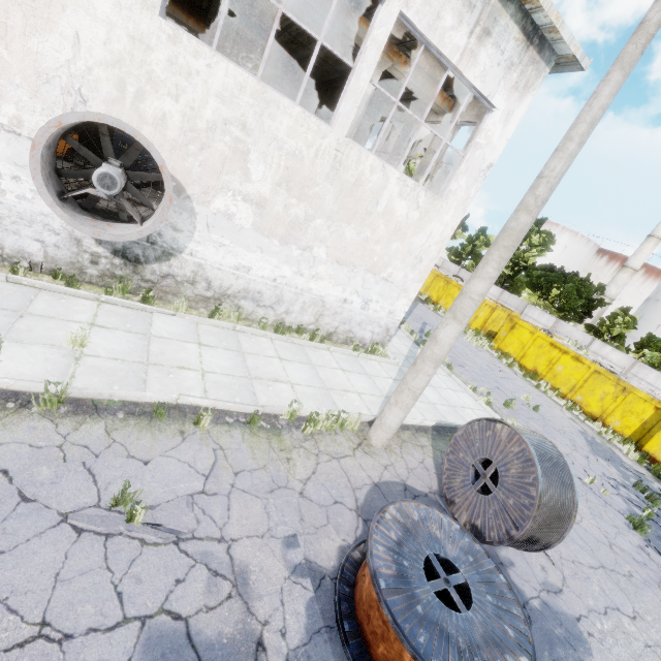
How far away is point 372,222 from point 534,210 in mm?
4721

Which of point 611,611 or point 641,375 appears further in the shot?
point 641,375

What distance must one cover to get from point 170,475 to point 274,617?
2072 millimetres

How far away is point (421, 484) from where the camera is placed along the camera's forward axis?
6613 millimetres

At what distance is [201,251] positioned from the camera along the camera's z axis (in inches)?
317

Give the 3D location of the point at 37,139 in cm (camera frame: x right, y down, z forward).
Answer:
(-491, -320, 554)

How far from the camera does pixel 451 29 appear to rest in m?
7.64

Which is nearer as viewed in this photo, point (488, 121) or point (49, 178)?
point (49, 178)

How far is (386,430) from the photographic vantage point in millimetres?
6859

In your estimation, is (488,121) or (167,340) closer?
(167,340)

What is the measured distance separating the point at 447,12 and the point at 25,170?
940cm

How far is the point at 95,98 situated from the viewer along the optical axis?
19.7 ft

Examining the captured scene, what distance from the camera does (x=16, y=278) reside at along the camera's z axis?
6.35 meters

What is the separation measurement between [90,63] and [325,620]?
30.1ft

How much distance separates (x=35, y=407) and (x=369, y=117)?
57.2 feet

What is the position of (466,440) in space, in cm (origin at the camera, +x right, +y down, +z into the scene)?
(267, 216, 650)

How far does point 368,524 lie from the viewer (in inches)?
204

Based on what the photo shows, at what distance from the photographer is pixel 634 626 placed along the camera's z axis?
5840mm

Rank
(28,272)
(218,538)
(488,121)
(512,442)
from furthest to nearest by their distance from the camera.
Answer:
(488,121), (28,272), (512,442), (218,538)

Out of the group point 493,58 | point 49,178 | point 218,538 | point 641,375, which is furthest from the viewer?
point 641,375

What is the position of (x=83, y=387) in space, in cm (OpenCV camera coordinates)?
(-361, 84, 482)

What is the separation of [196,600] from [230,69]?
852cm

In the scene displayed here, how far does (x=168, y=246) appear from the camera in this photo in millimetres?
7719
